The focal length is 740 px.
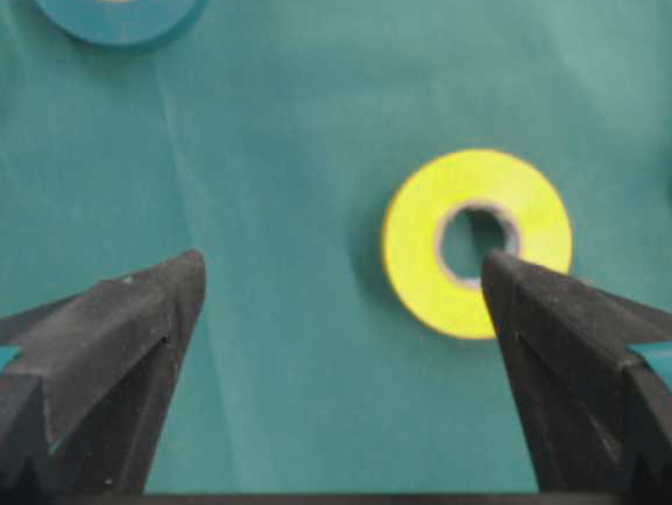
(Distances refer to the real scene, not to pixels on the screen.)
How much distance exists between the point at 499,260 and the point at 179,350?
67 mm

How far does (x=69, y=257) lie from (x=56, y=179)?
33 mm

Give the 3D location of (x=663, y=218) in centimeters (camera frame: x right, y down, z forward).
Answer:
(14.3, -1.5, 32.2)

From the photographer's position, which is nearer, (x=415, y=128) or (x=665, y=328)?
(x=665, y=328)

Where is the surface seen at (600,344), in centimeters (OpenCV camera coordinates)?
(3.7, 1.3, 10.5)

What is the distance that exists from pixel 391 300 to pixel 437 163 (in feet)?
0.202

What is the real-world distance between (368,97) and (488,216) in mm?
72

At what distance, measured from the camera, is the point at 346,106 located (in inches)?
12.31

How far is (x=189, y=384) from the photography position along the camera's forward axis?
0.314 m

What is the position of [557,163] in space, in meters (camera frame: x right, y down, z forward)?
(0.095, -0.038, 0.319)

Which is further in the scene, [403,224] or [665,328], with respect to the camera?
[403,224]

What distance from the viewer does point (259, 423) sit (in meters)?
0.316

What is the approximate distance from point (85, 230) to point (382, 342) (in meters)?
0.133

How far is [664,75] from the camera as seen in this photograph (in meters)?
0.320

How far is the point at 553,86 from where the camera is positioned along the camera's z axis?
0.317 m

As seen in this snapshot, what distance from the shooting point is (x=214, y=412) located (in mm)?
315

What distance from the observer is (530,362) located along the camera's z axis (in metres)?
0.140

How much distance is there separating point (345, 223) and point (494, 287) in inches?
6.48

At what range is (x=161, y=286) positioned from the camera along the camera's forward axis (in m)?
0.137

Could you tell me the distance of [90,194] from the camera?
0.308 meters

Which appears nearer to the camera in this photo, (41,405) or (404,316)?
(41,405)
